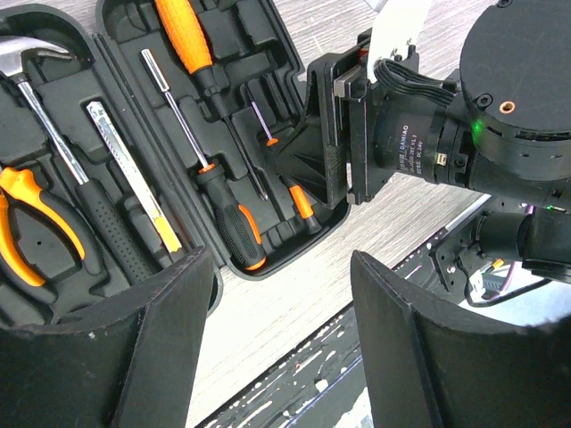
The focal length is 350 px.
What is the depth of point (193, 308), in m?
0.119
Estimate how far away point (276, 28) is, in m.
0.310
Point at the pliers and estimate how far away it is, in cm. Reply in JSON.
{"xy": [19, 183], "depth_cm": 23.2}
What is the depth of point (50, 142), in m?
0.246
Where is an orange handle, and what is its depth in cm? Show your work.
Location: (177, 15)
Edges: (169, 39), (200, 25)
Span in the image = sqrt((200 - 169)^2 + (39 - 25)^2) = 34 px
Actual span: about 2.7 cm
Depth = focal length * actual span / span in the image = 350 * 2.7 / 34 = 27.8 cm
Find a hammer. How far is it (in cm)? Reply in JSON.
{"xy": [16, 49], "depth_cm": 23.1}
